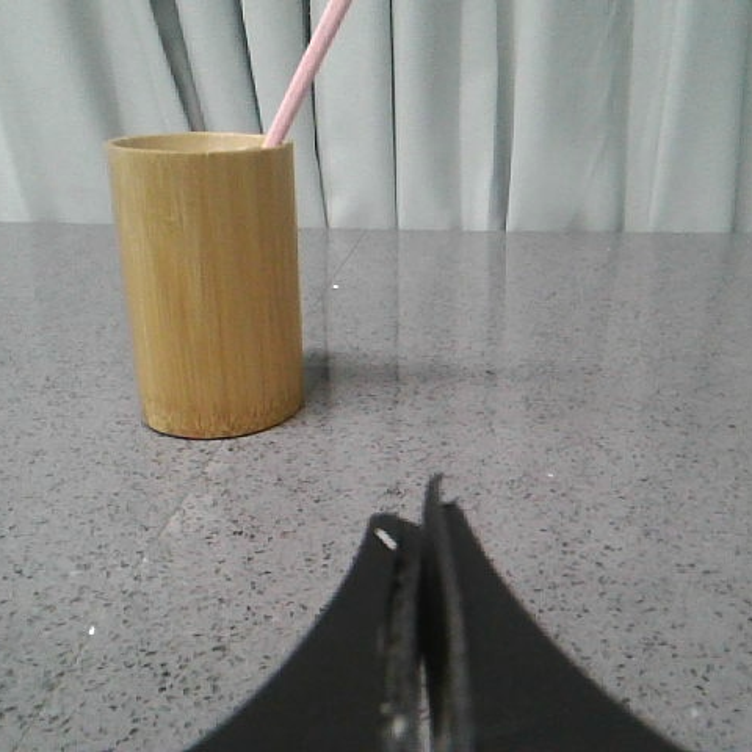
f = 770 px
<question>How far in front of the end effector tip, along its axis, is the pale pink chopstick, in m?</question>
<answer>0.252 m</answer>
<question>To line the hand up with the pale pink chopstick, how far left or right, and how far up or down, in m?</question>
<answer>0.056 m to the left / 0.049 m up</answer>
<question>Shift needed to aim at the yellow-brown bamboo cylinder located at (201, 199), excluding any forward motion, in m?</question>
<answer>0.088 m to the left / 0.020 m up</answer>
<question>How far does the TCP still need to travel forward to reach the level of the yellow-brown bamboo cylinder, in m?</question>
<answer>0.222 m</answer>
